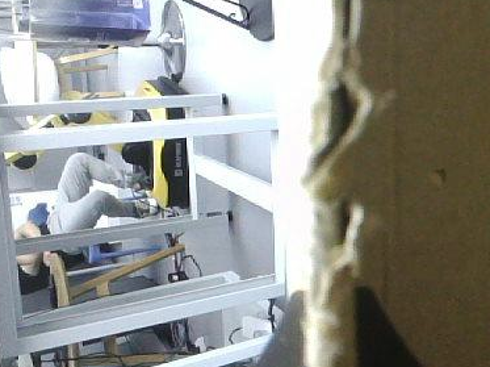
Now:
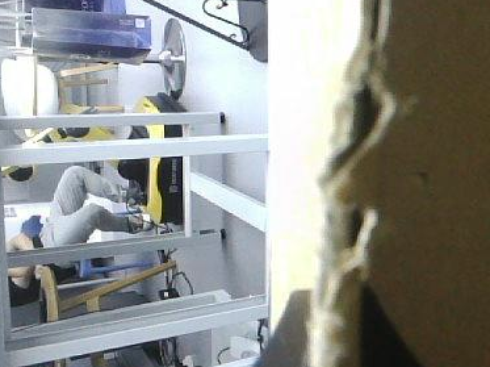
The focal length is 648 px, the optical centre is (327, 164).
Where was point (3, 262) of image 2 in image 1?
[11, 250]
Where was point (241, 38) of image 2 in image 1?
[240, 17]
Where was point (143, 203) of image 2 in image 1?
[149, 187]
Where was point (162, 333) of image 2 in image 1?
[172, 315]
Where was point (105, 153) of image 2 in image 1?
[108, 136]
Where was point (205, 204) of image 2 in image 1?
[211, 186]
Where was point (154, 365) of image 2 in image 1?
[166, 347]
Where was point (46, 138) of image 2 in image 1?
[48, 125]
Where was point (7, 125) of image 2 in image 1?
[8, 113]
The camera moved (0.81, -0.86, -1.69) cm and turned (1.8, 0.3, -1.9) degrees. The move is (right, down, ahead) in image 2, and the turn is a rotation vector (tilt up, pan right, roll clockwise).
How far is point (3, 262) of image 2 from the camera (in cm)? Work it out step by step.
In image 1: (11, 250)
Lens distortion: small
Corrected for the turn = (11, 250) rotated by (-1.8, -0.3, 1.9) degrees = (2, 260)
Shift in y = 260 - 262 = -2 px, too small to triangulate
Depth ≈ 166.8 cm
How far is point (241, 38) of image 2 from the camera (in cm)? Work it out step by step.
In image 1: (240, 17)
Lens distortion: small
Corrected for the turn = (240, 17) rotated by (-1.8, -0.3, 1.9) degrees = (242, 35)
Shift in y = 35 - 38 = -3 px, too small to triangulate
Depth ≈ 237.1 cm
